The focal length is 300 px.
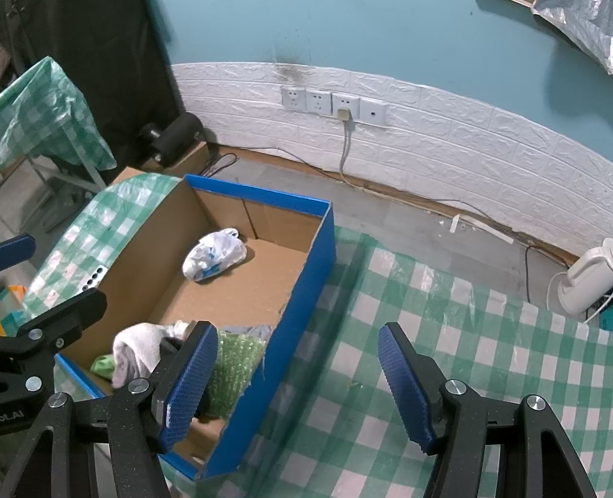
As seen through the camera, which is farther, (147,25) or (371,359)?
(147,25)

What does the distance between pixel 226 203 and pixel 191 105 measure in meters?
0.909

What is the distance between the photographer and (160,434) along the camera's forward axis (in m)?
0.059

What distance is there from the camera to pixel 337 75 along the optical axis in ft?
2.379

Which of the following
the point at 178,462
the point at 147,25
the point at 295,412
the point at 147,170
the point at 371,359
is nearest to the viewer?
the point at 178,462

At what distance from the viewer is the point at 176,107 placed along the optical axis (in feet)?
3.424

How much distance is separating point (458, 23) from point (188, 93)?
0.989 m

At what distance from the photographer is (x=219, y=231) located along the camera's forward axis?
18.46 inches

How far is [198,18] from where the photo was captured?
2.322 feet

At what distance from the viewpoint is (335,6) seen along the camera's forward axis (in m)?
0.555

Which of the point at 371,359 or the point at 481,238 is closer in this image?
the point at 371,359

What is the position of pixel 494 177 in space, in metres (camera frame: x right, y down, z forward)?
(0.546, -0.210, 0.724)

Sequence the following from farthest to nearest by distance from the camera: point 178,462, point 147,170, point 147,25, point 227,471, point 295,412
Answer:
point 147,170
point 147,25
point 295,412
point 227,471
point 178,462

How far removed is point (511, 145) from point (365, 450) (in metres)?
0.776

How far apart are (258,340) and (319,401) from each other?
0.315 ft

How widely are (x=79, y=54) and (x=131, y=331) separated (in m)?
0.894

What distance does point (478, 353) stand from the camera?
32.5 cm

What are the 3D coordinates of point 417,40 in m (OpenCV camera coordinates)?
(0.265, -0.495, 0.545)

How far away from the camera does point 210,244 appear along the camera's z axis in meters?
0.404

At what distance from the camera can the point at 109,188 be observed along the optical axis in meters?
0.537

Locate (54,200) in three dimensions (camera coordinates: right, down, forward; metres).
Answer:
(-1.344, -0.265, 1.156)

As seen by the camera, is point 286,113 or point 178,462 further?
point 286,113

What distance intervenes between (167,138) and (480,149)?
1029mm
